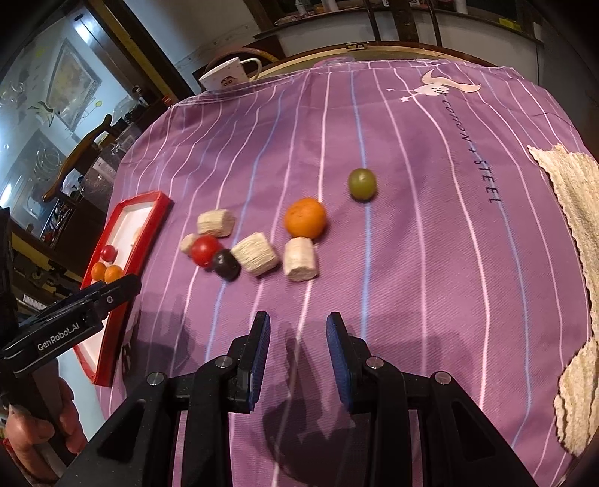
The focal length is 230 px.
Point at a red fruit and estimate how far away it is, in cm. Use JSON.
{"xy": [206, 245], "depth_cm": 20.2}
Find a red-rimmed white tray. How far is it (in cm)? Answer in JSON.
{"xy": [123, 237], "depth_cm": 34.2}
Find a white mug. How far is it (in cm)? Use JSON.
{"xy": [229, 73], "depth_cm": 35.4}
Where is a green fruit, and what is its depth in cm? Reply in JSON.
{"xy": [362, 180], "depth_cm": 17.6}
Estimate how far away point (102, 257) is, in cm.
30.6
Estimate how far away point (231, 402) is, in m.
0.061
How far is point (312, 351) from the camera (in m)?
0.148
